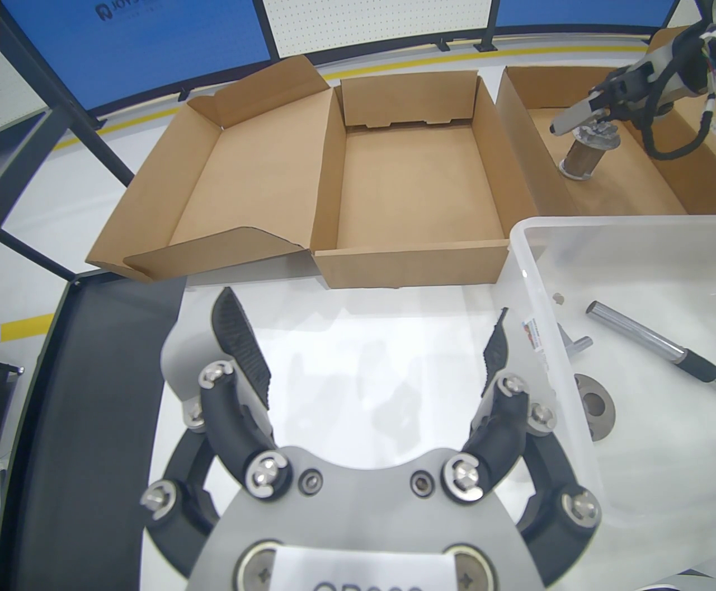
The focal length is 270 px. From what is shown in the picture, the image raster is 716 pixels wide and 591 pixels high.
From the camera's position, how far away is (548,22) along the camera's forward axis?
834 mm

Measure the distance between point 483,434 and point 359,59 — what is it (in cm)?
119.0

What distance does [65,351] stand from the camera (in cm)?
36.2

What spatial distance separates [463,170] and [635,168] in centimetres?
24.6

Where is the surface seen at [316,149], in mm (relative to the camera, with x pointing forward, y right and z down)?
(322, -44, -181)

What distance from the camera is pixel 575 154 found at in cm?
31.9

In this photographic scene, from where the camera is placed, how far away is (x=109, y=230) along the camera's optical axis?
279 millimetres

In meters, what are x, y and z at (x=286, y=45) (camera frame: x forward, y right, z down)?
(0.885, -0.231, -0.881)

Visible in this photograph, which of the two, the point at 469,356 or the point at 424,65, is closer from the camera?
the point at 469,356

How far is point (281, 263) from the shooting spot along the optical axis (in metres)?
0.328

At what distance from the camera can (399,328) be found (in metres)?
0.275

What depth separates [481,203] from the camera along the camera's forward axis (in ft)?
1.115

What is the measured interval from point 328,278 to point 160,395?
0.234 metres

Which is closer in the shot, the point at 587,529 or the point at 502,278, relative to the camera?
the point at 587,529

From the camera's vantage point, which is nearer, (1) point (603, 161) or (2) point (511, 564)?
(2) point (511, 564)

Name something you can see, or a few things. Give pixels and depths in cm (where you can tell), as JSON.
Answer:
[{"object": "flat flanged metal ring", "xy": [596, 406]}, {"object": "white tabletop", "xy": [391, 364], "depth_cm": 26.0}, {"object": "clear plastic bin", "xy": [519, 236]}, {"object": "small bolt", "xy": [575, 345], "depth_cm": 24.2}]

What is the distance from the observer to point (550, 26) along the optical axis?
33.15 inches

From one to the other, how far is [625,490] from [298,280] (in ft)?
1.170
